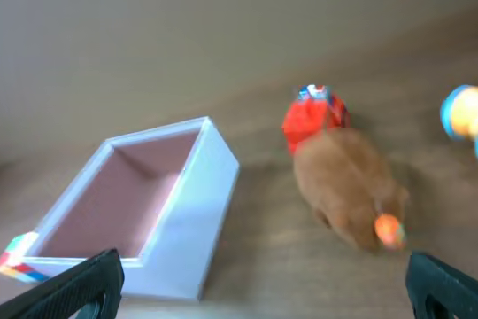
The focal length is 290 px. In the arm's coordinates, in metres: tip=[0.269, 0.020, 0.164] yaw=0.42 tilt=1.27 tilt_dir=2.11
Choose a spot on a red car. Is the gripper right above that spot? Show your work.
Red car: pixel (313, 120)
Where the gripper would land: below the image
Error right in the image ~ 0.012 m
Error up in the image ~ 0.220 m
Image right, in the arm's axes = (cos(yaw), sin(yaw)) = (cos(0.42), sin(0.42)) = (0.913, 0.408)
Image up, in the arm's axes = (-sin(yaw), cos(yaw)) = (-0.408, 0.913)
Move = error right * image right + error up * image up = 0.012 * (0.913, 0.408) + 0.220 * (-0.408, 0.913) = (-0.079, 0.206) m
Goal = tip + move = (0.269, 0.020) + (-0.079, 0.206) = (0.190, 0.226) m
Distance to move = sqrt((-0.079)**2 + 0.206**2) = 0.221 m
Lined up (within 0.02 m)? 0.221 >= 0.02, so no
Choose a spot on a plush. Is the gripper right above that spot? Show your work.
Plush: pixel (350, 191)
Where the gripper would land: below the image
Error right in the image ~ 0.031 m
Error up in the image ~ 0.110 m
Image right, in the arm's axes = (cos(yaw), sin(yaw)) = (cos(0.42), sin(0.42)) = (0.913, 0.408)
Image up, in the arm's axes = (-sin(yaw), cos(yaw)) = (-0.408, 0.913)
Move = error right * image right + error up * image up = 0.031 * (0.913, 0.408) + 0.110 * (-0.408, 0.913) = (-0.017, 0.113) m
Goal = tip + move = (0.269, 0.020) + (-0.017, 0.113) = (0.252, 0.133) m
Distance to move = sqrt((-0.017)**2 + 0.113**2) = 0.114 m
Lined up (within 0.02 m)? 0.114 >= 0.02, so no
